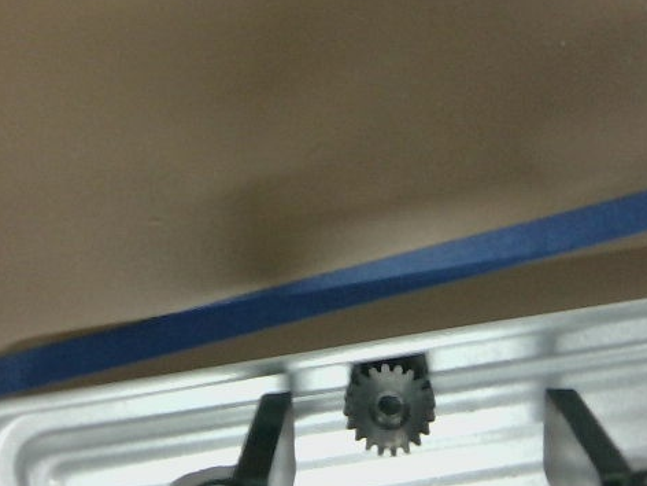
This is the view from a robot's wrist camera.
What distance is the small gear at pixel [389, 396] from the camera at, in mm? approximately 147 mm
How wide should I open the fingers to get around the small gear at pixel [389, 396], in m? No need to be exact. approximately 0.02 m
